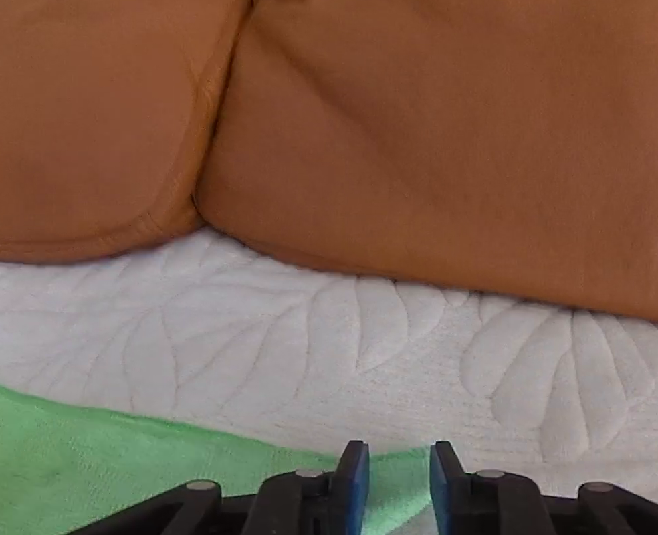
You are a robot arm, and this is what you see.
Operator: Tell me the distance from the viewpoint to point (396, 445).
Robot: About 18.3cm
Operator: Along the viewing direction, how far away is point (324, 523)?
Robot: About 9.1cm
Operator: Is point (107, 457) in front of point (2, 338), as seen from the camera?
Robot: Yes
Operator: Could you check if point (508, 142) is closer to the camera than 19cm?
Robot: No
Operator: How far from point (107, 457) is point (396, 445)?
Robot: About 11.2cm
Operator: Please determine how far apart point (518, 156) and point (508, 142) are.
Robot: About 1.0cm
